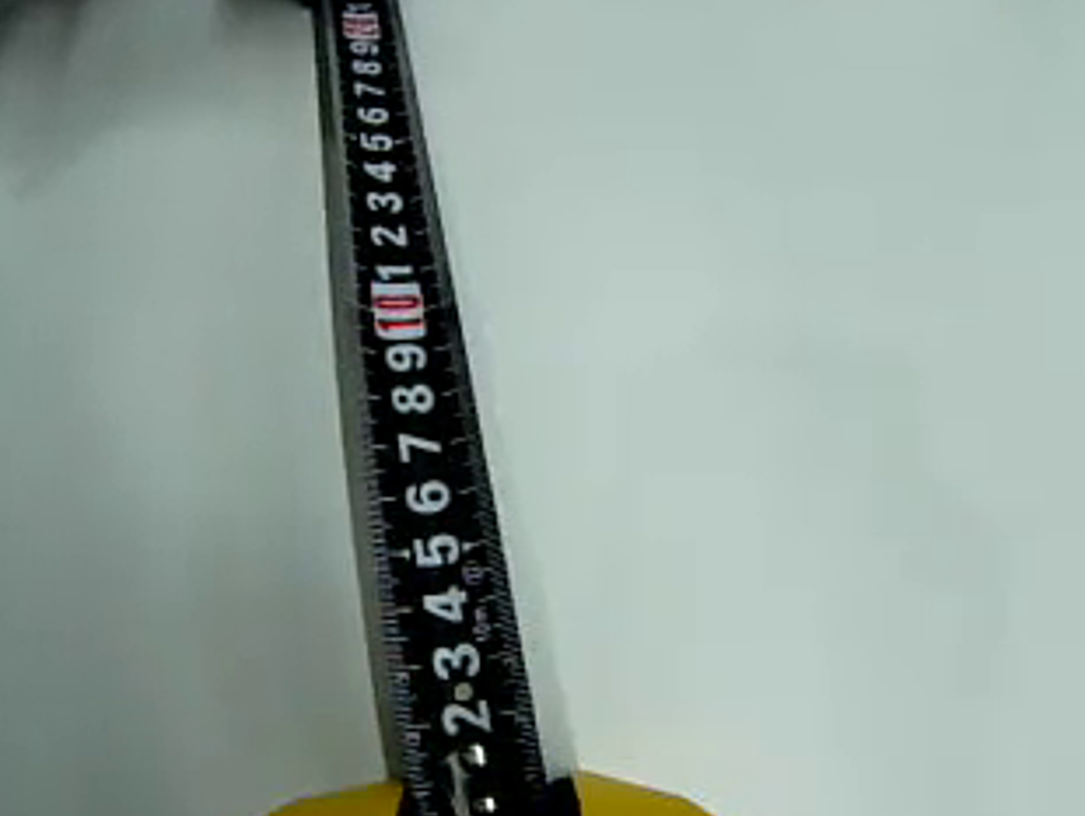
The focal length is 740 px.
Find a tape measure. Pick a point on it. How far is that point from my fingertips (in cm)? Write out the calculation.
Where the fingertips would meet: pixel (507, 751), depth ≈ 12.5 cm
Tape measure: pixel (435, 593), depth ≈ 11.8 cm
Forward = object depth - fingertip depth = 11.8 - 12.5 = -0.7 cm
Right of the fingertips ≈ -1.2 cm
Down from the fingertips ≈ -3.2 cm
Total distance = √(forward² + right² + down²) = √((-0.7)² + (-1.2)² + (-3.2)²) = 3.5 cm
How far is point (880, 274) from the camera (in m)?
0.166
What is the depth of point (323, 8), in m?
0.191
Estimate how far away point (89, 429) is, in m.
0.150
